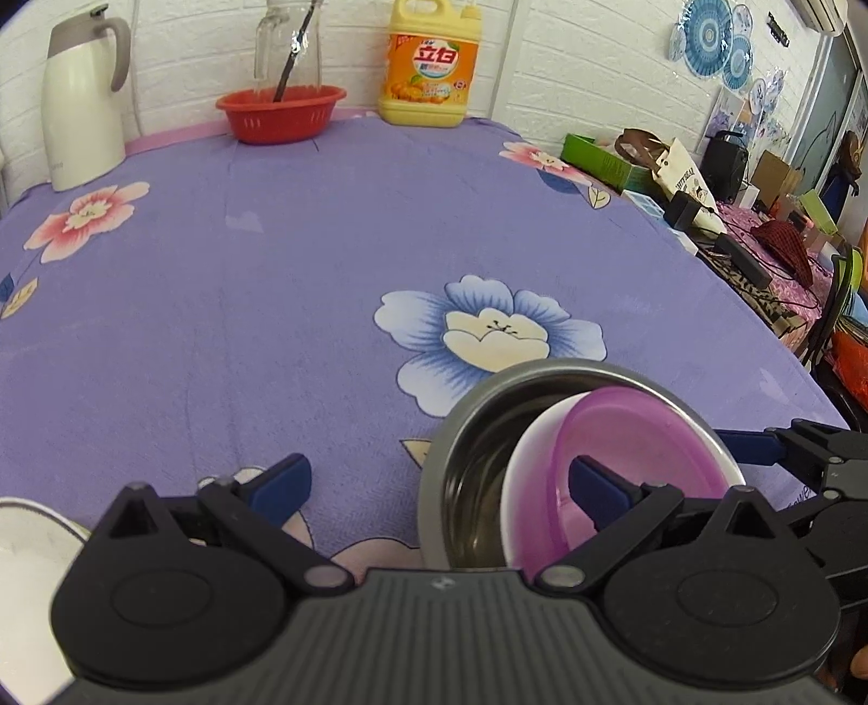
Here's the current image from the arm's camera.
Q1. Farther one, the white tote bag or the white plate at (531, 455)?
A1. the white tote bag

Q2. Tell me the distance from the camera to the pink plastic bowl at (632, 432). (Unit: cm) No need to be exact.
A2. 15 centimeters

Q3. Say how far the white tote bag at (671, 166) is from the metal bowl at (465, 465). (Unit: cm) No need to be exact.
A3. 93 centimeters

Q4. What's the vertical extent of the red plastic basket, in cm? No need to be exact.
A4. 6 centimeters

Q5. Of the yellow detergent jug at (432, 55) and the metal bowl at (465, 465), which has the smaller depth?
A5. the metal bowl

